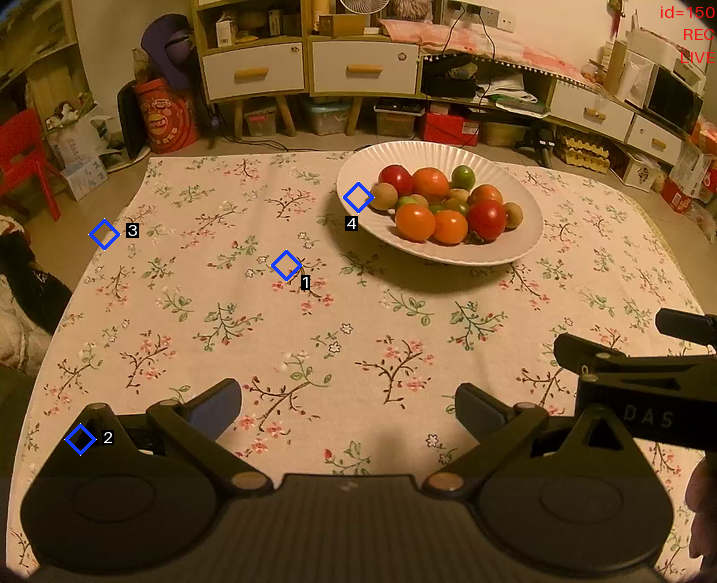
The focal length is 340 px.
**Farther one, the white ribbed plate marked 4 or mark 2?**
The white ribbed plate marked 4

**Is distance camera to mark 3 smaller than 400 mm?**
No

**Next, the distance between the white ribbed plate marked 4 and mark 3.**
1003 mm

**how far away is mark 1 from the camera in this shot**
293 mm

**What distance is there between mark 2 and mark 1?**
241 mm

